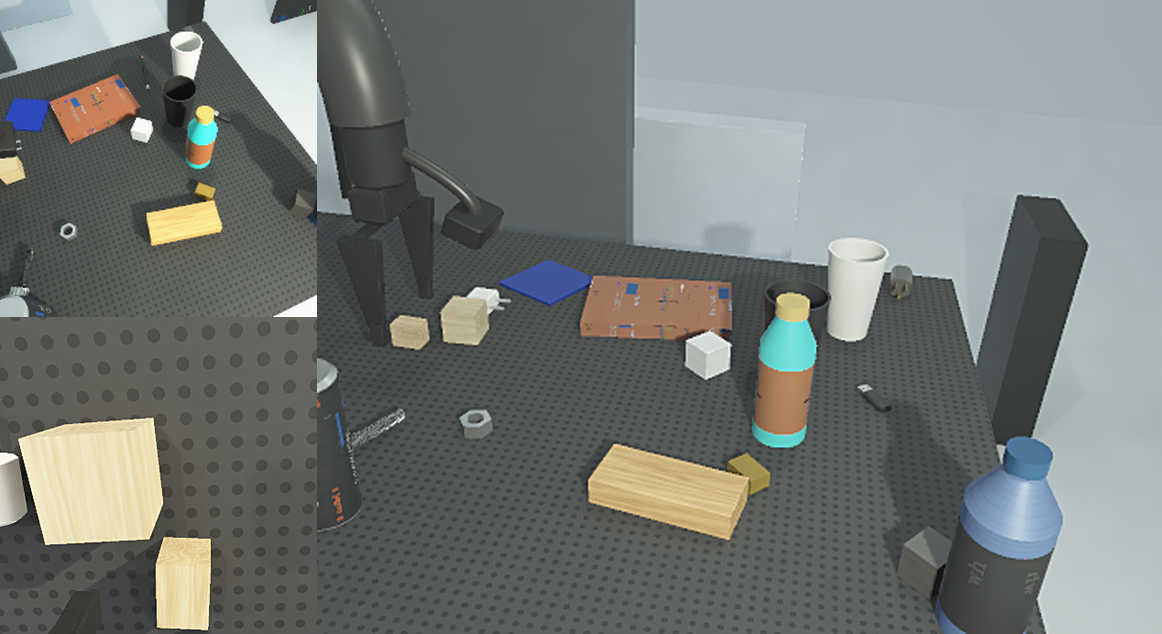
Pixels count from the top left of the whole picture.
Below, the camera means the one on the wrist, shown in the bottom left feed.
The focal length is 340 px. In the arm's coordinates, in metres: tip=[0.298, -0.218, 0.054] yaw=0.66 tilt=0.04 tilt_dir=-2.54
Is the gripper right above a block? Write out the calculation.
Block: pixel (183, 583)
Going straight down, the gripper lands at: (217, 557)
Gap right in the image ≈ -0.015 m
Gap up in the image ≈ 0.002 m
Image right, in the arm's axes = (cos(yaw), sin(yaw)) = (cos(0.66), sin(0.66)) = (0.790, 0.613)
Image up, in the arm's axes = (-sin(yaw), cos(yaw)) = (-0.613, 0.790)
Move = gap right × image right + gap up × image up = -0.015 × (0.790, 0.613) + 0.002 × (-0.613, 0.790) = (-0.013, -0.008) m
Target = tip + move = (0.298, -0.218) + (-0.013, -0.008) = (0.285, -0.226) m
Length of the move = √((-0.013)² + (-0.008)²) = 0.015 m
Lined up (within 0.02 m)? 0.015 < 0.02, so yes
